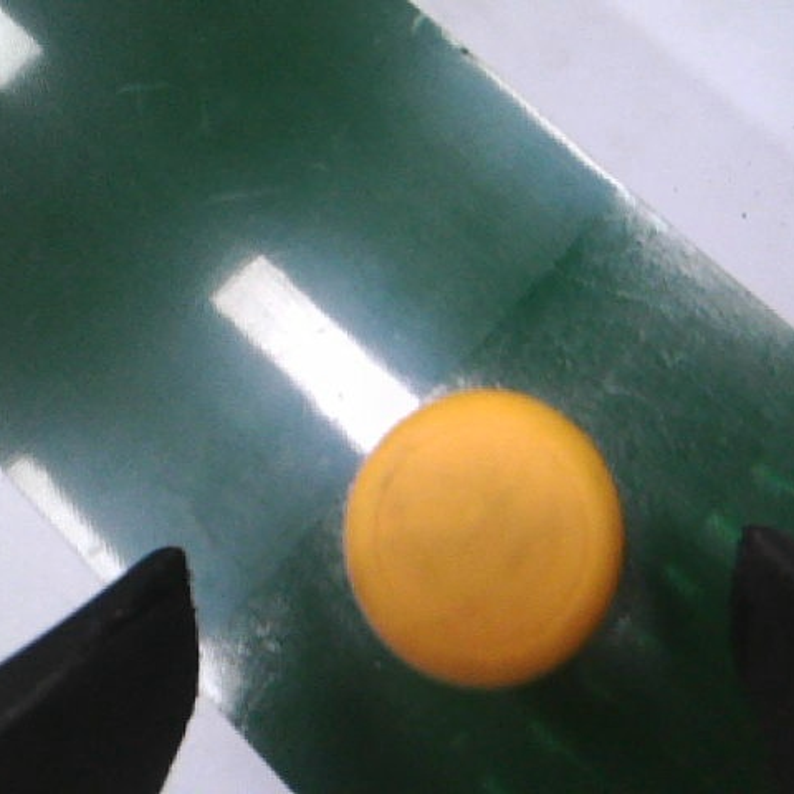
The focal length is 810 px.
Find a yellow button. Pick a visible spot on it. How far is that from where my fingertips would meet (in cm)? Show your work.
Where the fingertips would meet: pixel (475, 601), depth ~ 11.7 cm
Yellow button: pixel (483, 511), depth ~ 12.2 cm
Ahead = object depth - fingertip depth = 12.2 - 11.7 = 0.5 cm
Right of the fingertips ~ 0.1 cm
Down from the fingertips ~ -1.2 cm
Straight-line distance = sqrt(ahead**2 + right**2 + down**2) = sqrt(0.5**2 + 0.1**2 + (-1.2)**2) = 1.3 cm
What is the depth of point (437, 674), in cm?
12.2
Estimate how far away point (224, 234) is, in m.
0.20
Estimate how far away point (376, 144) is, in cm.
19.8
